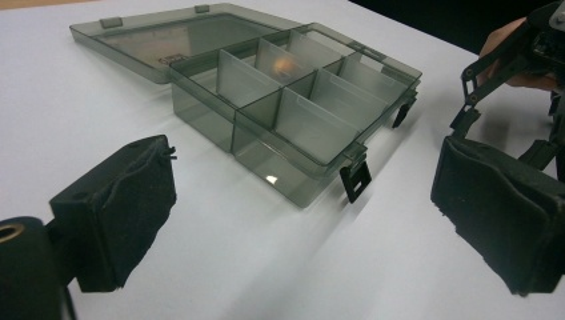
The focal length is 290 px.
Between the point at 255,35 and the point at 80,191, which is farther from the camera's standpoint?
the point at 255,35

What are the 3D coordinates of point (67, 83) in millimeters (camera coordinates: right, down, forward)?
(-168, -60, 223)

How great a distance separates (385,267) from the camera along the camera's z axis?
0.554 feet

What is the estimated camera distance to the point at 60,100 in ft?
0.684

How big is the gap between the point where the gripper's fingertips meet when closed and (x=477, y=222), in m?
0.057

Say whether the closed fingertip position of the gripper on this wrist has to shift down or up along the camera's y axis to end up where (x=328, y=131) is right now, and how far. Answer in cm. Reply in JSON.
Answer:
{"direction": "up", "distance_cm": 2.2}

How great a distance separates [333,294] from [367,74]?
0.193 m

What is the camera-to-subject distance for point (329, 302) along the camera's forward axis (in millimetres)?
147

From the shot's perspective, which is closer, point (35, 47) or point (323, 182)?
point (323, 182)

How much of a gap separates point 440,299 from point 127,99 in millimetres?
254

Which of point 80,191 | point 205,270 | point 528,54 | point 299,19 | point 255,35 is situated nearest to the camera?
point 80,191

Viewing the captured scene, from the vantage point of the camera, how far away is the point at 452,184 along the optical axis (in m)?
0.082

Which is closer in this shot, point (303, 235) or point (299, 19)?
point (303, 235)

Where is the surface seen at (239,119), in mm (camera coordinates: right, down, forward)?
(-26, -24, 174)

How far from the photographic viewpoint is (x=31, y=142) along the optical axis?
17.7 cm

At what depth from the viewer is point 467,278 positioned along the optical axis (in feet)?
0.577

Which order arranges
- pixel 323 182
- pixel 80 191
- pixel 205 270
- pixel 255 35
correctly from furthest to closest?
pixel 255 35, pixel 323 182, pixel 205 270, pixel 80 191

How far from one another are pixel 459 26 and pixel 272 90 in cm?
57.4

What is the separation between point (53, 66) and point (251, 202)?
0.204 metres

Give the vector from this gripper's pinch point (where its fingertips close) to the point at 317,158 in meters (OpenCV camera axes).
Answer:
(0.016, -0.003, 0.104)

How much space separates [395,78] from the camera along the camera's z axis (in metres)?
0.294

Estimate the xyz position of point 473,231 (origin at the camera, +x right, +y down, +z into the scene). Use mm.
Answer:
(51, 19, 77)

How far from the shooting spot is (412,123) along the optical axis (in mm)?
297

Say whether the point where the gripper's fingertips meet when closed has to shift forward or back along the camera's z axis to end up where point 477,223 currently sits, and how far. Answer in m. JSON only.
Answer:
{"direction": "back", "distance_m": 0.036}

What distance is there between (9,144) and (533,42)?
0.375 m

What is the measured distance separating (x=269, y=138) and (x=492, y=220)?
0.115 metres

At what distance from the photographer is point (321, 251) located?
0.167 meters
